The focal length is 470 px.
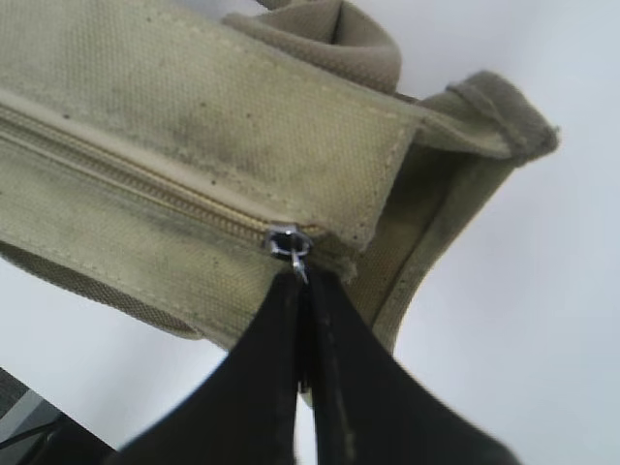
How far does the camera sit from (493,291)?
28.6 centimetres

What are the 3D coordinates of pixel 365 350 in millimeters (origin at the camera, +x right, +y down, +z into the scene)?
(9, 24, 83)

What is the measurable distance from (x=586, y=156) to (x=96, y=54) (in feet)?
0.830

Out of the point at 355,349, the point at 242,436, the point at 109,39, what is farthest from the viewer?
the point at 109,39

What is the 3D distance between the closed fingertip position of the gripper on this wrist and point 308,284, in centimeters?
1.5

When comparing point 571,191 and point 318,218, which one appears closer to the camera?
point 318,218

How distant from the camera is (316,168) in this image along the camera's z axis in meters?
0.118

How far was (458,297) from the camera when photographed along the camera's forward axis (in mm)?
290

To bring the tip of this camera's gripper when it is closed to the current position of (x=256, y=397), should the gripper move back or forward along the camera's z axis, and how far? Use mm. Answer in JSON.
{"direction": "back", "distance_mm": 51}

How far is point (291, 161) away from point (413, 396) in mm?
65

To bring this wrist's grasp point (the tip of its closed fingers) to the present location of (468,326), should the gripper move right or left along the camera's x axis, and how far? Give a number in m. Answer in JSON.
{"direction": "right", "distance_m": 0.097}

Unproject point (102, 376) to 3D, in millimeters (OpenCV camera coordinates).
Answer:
(-153, 118, 349)

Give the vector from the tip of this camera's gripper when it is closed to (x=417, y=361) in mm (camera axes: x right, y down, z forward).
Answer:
(68, 68, 182)

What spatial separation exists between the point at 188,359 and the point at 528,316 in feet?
0.736

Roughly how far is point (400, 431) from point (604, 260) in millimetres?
262

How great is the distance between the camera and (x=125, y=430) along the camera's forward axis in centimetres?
35.3

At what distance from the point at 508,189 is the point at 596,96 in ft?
0.218

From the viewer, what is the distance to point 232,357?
8.2cm

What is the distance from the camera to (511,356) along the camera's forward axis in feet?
0.954

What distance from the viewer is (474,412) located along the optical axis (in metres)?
0.302

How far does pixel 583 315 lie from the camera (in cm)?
27.9

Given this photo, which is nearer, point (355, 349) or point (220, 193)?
point (355, 349)

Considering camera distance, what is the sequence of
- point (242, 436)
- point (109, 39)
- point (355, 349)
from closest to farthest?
point (242, 436) → point (355, 349) → point (109, 39)

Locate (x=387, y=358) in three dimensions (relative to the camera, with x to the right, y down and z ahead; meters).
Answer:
(0.013, 0.024, 0.081)

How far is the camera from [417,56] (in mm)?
269

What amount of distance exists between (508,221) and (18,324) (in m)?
0.347
